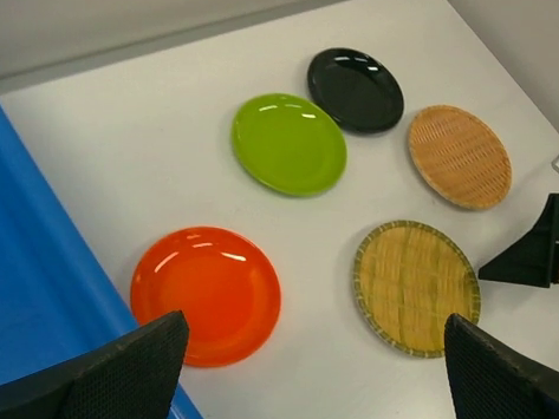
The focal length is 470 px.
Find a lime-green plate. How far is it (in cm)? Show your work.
Pixel: (288, 142)
Opposite edges: (234, 115), (342, 173)
Size in the image = sqrt((342 - 234)^2 + (173 - 115)^2) = 123 px
True size: about 15.1 cm
Distance from the camera = focal length * true size / size in the image = 470 * 15.1 / 123 = 57.7 cm
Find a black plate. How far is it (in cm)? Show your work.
Pixel: (356, 90)
Opposite edges: (317, 54), (393, 126)
Size in the image = sqrt((393 - 317)^2 + (126 - 54)^2) = 105 px
True size: about 14.9 cm
Distance from the camera = focal length * true size / size in the image = 470 * 14.9 / 105 = 66.7 cm
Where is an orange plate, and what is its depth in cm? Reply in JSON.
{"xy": [205, 294], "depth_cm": 48.1}
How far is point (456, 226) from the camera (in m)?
0.654
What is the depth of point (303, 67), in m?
0.660
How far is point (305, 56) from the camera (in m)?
0.671
